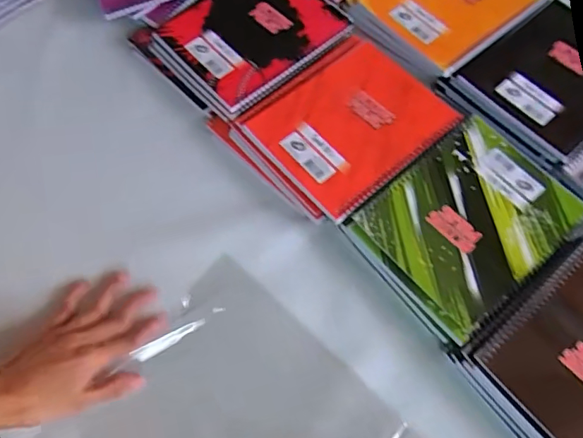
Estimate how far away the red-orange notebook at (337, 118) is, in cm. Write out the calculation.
Edge pixels: (285, 177), (409, 73)
True size ≈ 18.1 cm
Apparent size = √((409 − 285)² + (177 − 73)²) = 162 px
Focal length ≈ 480 px
Distance = focal length × true size / apparent size = 480 × 18.1 / 162 = 53.6 cm
